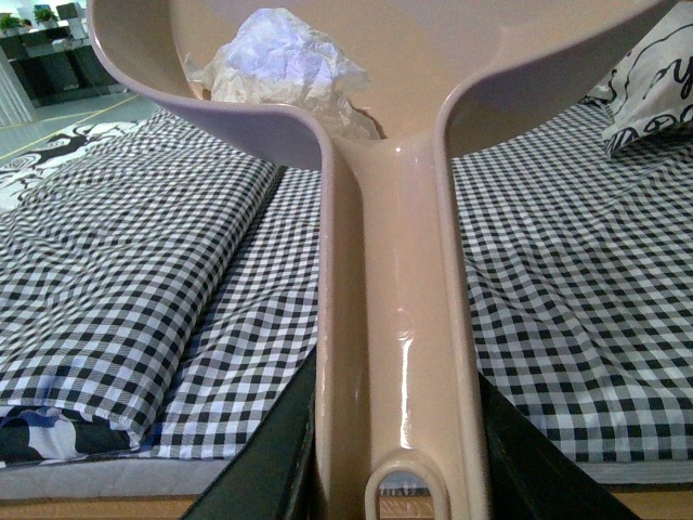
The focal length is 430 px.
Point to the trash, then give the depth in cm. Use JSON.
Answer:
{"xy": [283, 60], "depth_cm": 15.9}

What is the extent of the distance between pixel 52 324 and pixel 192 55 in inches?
16.17

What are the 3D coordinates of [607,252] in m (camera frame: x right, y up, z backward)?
(0.337, 0.015, -0.550)

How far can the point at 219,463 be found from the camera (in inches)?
16.21

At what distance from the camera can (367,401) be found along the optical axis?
0.085 metres

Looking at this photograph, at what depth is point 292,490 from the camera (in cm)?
6.3

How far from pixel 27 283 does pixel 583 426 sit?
0.670 m

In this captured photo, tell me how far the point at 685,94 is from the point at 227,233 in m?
0.781

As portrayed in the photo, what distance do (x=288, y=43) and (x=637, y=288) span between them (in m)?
0.491

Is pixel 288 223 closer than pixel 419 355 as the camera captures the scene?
No

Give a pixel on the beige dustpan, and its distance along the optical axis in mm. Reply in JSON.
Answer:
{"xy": [395, 272], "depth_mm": 99}

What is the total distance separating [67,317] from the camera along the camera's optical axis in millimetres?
472

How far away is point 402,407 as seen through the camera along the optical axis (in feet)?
0.276

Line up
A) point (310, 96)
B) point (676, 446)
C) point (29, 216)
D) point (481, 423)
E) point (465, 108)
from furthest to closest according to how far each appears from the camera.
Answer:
point (29, 216) → point (676, 446) → point (310, 96) → point (465, 108) → point (481, 423)

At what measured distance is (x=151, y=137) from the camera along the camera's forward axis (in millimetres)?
1046

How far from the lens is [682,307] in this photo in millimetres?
451

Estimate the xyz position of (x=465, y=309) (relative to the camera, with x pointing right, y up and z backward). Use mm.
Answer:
(22, -8, -78)

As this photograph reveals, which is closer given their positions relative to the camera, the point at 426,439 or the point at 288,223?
the point at 426,439

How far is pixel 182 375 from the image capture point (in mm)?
471
